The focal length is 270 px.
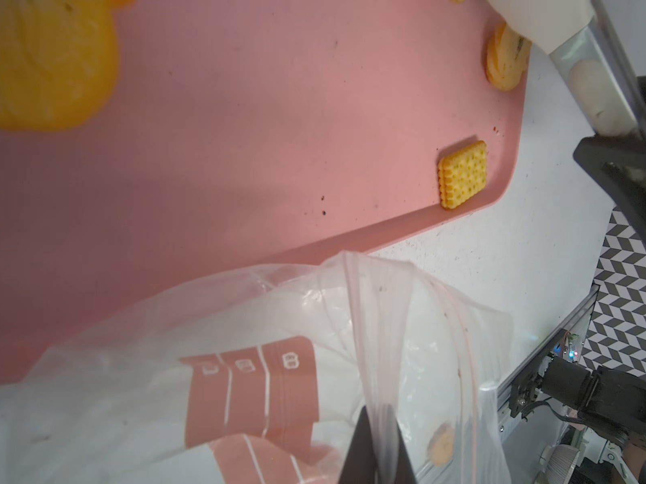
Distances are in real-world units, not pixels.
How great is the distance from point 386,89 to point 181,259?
124 mm

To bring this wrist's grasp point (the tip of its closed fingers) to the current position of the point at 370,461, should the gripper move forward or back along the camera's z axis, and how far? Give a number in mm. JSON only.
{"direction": "back", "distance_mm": 26}

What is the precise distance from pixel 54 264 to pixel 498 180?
10.45 inches

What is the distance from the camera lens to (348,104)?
0.444 feet

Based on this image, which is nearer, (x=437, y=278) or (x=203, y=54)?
(x=203, y=54)

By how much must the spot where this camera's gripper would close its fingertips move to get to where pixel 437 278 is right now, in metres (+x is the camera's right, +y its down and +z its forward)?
(0.080, -0.028, 0.118)

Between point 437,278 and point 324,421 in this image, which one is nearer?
point 324,421

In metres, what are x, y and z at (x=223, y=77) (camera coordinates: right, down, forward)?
(-0.035, -0.056, 0.109)

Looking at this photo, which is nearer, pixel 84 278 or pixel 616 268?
pixel 84 278

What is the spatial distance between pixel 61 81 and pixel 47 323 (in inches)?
2.71

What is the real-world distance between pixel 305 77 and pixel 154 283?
99 mm

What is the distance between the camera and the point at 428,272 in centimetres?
20.1

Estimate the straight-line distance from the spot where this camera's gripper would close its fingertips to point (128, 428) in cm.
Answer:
9.9

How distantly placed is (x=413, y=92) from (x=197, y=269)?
14.1 cm

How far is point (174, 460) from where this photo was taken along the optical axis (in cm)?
13.0

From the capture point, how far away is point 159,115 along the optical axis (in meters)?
0.10

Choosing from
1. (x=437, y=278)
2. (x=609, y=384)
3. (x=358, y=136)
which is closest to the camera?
(x=358, y=136)

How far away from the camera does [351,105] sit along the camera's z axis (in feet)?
0.45

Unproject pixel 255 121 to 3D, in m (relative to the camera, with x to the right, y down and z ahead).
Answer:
(-0.026, -0.045, 0.117)

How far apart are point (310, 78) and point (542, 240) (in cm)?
34.2

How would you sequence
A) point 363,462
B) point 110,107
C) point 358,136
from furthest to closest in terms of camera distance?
point 358,136
point 110,107
point 363,462

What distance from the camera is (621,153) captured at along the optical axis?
0.394 ft

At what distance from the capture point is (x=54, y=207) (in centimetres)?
9.5

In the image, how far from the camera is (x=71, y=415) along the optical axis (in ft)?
0.35

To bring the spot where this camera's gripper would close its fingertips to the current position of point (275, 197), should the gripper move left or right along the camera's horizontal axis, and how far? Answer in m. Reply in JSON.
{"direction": "left", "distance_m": 0.034}

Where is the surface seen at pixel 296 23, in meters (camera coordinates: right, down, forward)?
(-0.009, -0.082, 0.117)

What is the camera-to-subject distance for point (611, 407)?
294 mm
